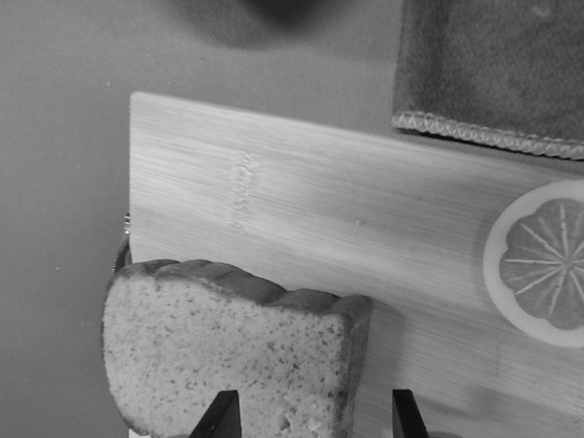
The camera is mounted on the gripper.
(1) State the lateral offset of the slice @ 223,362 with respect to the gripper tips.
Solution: Roughly 1.8 inches left for the slice @ 223,362.
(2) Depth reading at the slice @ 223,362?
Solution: It's about 7.7 inches away.
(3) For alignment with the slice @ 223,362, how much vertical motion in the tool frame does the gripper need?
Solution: That's 0.2 inches up, gripper frame.
